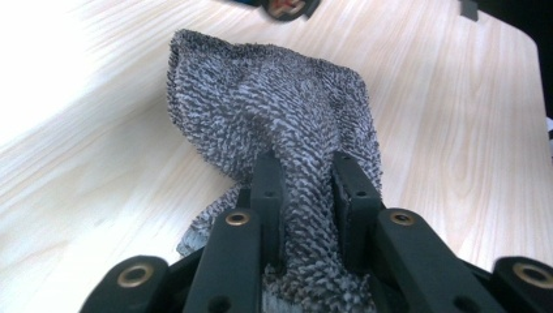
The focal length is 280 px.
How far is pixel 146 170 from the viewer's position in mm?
142

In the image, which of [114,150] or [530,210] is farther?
[530,210]

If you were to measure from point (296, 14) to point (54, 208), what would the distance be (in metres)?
0.131

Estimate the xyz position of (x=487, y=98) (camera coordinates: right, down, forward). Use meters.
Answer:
(0.188, -0.052, 0.250)

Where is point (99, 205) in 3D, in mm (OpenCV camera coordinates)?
(-81, 22, 129)

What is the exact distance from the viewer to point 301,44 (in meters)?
0.226

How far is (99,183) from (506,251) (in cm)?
22.8

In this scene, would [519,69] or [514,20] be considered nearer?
[519,69]

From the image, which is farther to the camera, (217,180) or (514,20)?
(514,20)

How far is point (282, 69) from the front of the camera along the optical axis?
0.106 m

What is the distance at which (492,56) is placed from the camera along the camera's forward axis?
0.296 metres

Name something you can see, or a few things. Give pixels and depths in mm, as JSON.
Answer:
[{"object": "pale wooden worktop", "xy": [457, 118], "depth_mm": 225}]

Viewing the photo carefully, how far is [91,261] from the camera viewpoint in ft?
0.382

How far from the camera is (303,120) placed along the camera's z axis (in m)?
0.093

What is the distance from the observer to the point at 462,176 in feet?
0.627

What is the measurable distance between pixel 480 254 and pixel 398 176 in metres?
0.062

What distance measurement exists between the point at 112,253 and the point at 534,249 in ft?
0.769

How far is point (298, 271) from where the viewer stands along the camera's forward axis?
2.95 inches
